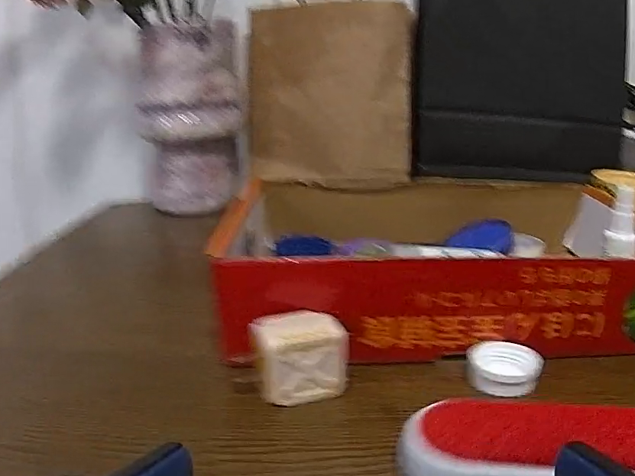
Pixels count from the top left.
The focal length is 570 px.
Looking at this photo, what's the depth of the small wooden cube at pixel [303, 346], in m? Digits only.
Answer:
0.295
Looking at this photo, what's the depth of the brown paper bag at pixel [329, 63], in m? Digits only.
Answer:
0.651
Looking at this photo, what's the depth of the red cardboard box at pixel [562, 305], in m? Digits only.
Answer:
0.339
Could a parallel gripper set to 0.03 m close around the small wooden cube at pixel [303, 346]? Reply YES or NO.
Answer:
NO
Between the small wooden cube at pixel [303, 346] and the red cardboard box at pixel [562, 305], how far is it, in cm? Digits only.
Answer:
16.0
